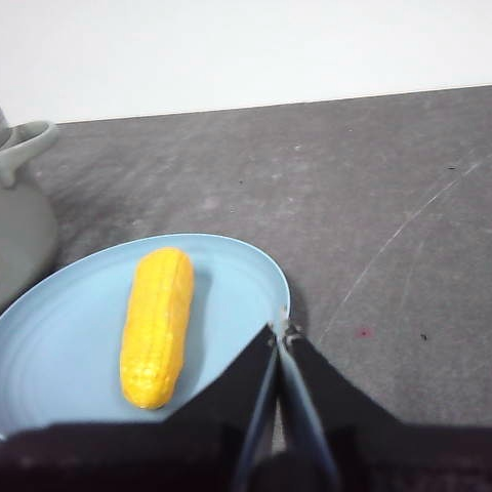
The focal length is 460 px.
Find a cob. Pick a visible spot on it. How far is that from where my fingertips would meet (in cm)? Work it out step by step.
Where the fingertips would meet: pixel (279, 333), depth ≈ 13.4 cm
Cob: pixel (157, 324), depth ≈ 27.2 cm
Ahead = object depth - fingertip depth = 27.2 - 13.4 = 13.8 cm
Right of the fingertips ≈ -7.2 cm
Down from the fingertips ≈ 2.1 cm
Total distance = √(ahead² + right² + down²) = √(13.8² + (-7.2)² + 2.1²) = 15.7 cm
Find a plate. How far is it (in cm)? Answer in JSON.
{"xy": [37, 359], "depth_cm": 30.4}
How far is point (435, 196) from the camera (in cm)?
43.5
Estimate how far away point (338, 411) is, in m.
0.08
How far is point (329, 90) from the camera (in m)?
0.73
